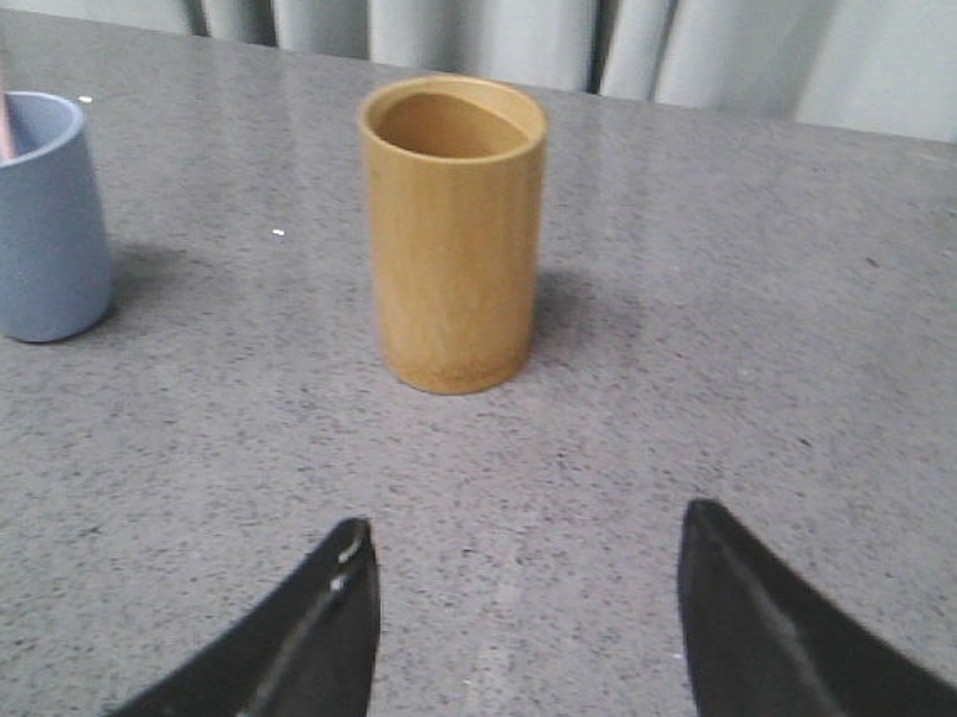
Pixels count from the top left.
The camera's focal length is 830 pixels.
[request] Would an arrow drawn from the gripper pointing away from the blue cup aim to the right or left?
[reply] right
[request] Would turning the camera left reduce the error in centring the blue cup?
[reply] yes
